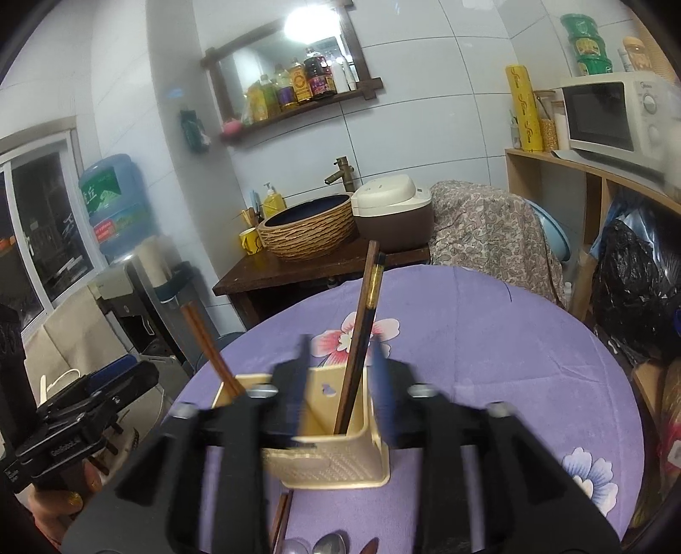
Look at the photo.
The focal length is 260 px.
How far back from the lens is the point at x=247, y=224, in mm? Looks like 1226 mm.
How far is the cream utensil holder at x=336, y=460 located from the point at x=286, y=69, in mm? Roughly 1253 mm.
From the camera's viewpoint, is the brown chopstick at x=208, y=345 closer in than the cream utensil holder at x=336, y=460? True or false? False
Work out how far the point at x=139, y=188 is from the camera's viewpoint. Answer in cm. Around 78.9 cm.
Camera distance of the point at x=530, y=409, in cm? Somewhere near 23.4 cm.
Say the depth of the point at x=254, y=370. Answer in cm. That's 45.1 cm.
